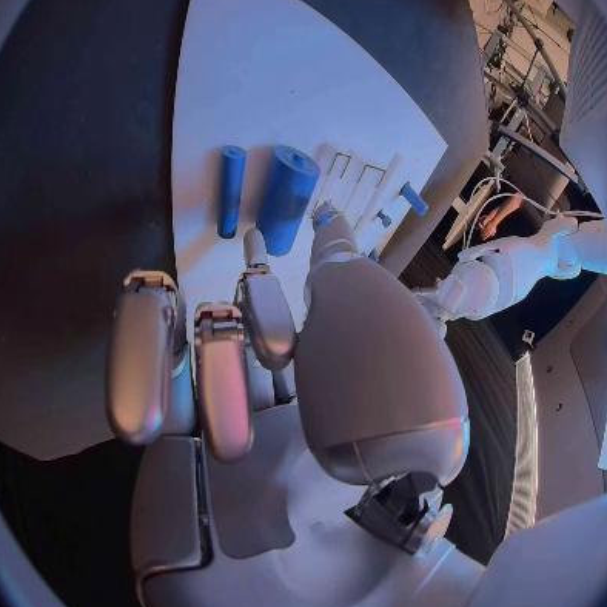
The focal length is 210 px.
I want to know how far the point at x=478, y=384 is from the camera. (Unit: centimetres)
139.5 centimetres from the camera.
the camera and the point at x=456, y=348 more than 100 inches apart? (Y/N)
N.
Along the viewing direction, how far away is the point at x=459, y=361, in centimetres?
I'd say 141.8 centimetres.
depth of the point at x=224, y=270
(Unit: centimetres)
17.6 centimetres, roughly.
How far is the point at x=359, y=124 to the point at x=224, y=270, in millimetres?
Straight line: 157 millimetres.
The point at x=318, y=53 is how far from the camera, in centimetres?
Maybe 8.7 centimetres.
